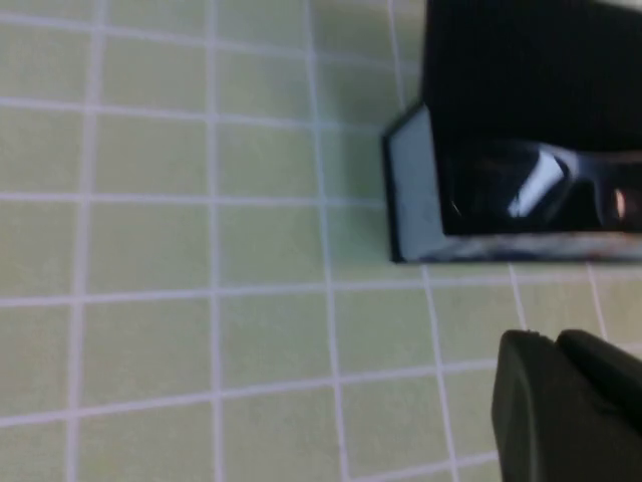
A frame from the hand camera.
(1) How far from the spot at <195, 162> is the spot at <595, 23>? [m]
Solution: It comes to 0.185 m.
(2) Estimate the camera's range to the spot at <335, 384>. [m]
Solution: 0.234 m or so.
(3) Distance from the spot at <613, 397> to the spot at <312, 201>? [m]
Solution: approx 0.183 m
